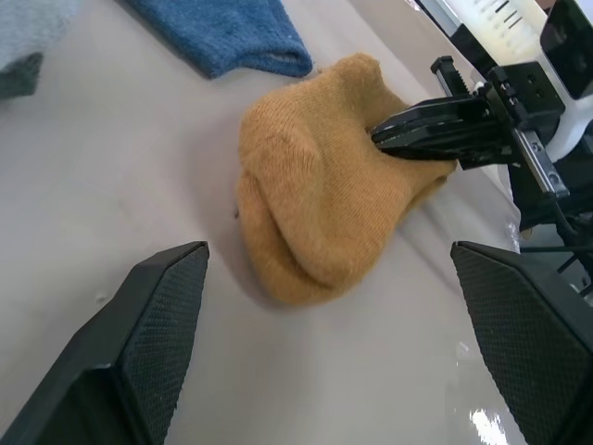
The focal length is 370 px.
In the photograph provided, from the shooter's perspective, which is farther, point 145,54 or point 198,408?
point 145,54

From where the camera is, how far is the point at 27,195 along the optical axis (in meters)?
0.092

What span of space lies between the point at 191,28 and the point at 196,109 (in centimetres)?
4.3

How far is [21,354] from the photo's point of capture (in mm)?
75

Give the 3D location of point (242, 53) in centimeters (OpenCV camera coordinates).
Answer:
(-2.5, -8.1, 17.0)

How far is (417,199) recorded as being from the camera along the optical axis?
0.658 ft

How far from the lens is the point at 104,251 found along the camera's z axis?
96 mm

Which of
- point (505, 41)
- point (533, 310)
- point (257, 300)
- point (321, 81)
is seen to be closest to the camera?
point (533, 310)

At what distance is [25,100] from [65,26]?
0.030m

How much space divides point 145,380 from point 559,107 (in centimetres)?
22.1

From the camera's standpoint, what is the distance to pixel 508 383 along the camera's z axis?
76 millimetres

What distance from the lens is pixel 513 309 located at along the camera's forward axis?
0.074 metres

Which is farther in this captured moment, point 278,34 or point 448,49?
point 448,49

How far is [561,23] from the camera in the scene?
0.171m

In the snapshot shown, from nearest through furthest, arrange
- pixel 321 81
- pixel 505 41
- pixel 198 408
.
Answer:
pixel 198 408 → pixel 321 81 → pixel 505 41

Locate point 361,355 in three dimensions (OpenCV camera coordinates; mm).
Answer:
(24, 46, 131)

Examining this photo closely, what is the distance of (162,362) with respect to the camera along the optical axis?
0.233 feet

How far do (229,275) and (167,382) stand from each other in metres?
0.044

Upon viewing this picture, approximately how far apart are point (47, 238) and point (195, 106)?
0.079m

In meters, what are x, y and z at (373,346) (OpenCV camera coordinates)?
(0.029, 0.045, 0.136)

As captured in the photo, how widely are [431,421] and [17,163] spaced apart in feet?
0.516

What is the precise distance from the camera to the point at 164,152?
0.405 feet

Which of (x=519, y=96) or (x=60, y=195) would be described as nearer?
(x=60, y=195)
